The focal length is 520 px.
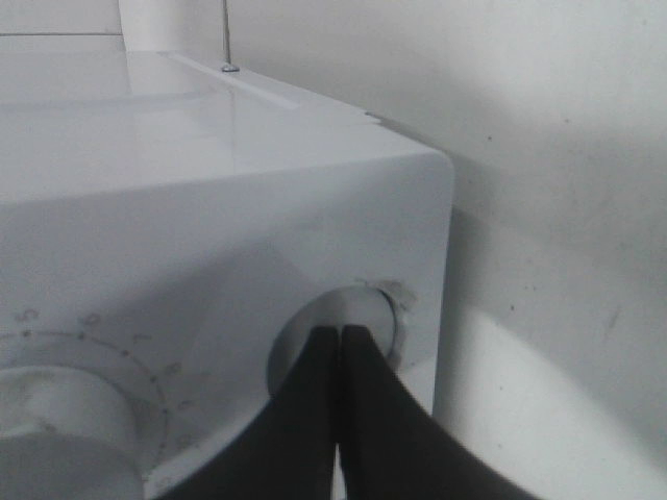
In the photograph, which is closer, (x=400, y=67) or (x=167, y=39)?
(x=400, y=67)

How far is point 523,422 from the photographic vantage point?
13.3cm

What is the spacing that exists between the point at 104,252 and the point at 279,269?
0.03m

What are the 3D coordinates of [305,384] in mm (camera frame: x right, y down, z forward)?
(-5, 27, 90)

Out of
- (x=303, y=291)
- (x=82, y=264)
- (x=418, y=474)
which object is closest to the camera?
(x=418, y=474)

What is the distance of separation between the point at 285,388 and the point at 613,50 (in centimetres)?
8.5

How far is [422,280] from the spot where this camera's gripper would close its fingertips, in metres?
0.03

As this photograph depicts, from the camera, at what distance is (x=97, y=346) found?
0.09 m

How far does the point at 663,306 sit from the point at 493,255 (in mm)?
44

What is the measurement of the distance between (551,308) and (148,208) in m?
0.09

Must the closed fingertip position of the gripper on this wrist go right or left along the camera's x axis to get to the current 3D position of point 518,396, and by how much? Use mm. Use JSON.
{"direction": "right", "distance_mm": 47}

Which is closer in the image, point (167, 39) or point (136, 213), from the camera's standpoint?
point (136, 213)

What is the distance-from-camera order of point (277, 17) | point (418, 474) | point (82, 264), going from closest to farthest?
point (418, 474) → point (82, 264) → point (277, 17)

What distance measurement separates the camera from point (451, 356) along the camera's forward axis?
15.7 cm

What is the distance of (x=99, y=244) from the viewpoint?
87mm

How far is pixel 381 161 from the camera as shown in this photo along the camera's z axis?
10.7 cm

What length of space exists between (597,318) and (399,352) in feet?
0.14

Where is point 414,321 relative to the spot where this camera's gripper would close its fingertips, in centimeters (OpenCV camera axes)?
(1.9, -1.0, 0.4)

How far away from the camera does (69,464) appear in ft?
0.26

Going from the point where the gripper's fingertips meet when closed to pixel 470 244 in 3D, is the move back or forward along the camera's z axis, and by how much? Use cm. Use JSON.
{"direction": "forward", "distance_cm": 2.1}

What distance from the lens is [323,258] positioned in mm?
107

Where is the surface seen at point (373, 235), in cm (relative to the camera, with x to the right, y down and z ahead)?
(0.8, 0.1, 11.1)

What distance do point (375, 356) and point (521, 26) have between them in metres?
0.08

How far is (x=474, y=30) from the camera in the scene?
129 millimetres

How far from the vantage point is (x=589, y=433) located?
0.376 feet

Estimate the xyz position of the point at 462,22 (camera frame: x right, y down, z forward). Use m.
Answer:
(0.032, -0.052, 0.132)
